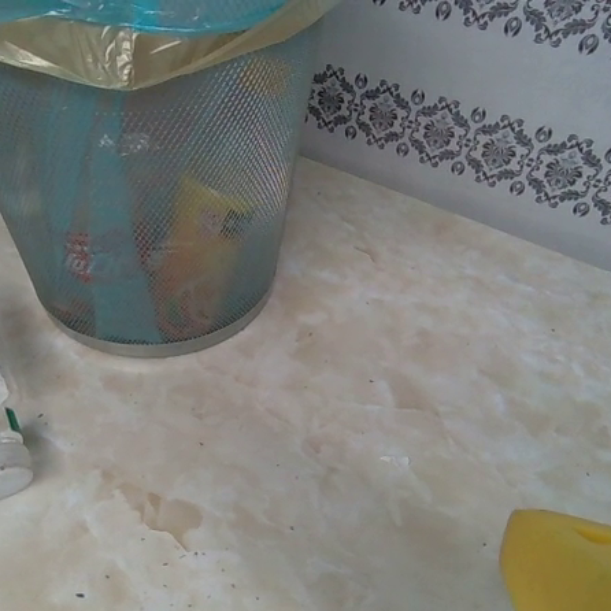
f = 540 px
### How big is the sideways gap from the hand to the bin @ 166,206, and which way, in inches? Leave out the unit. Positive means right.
-1.5

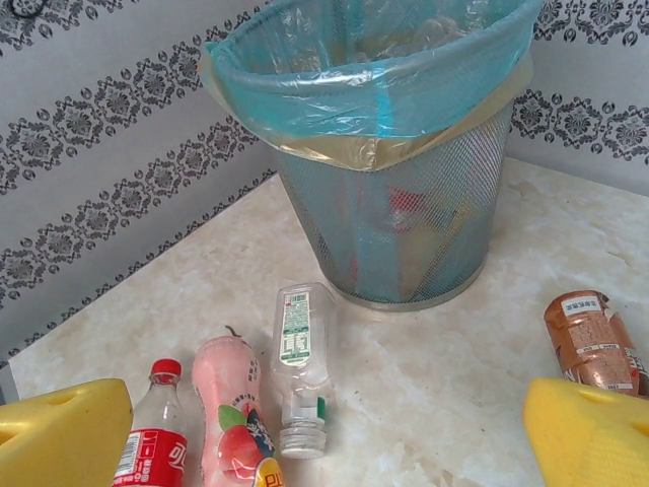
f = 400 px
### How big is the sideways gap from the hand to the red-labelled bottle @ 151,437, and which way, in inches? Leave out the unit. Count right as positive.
-6.0

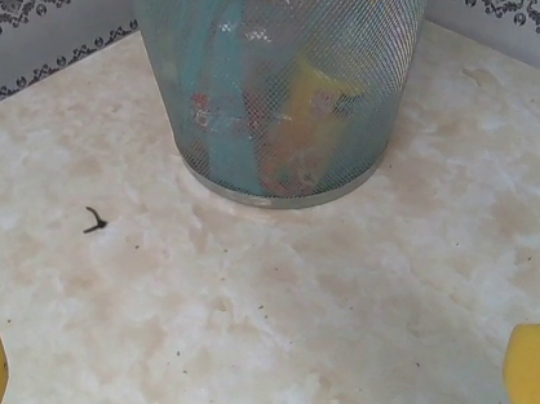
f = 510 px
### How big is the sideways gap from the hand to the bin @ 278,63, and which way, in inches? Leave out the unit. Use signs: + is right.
0.7

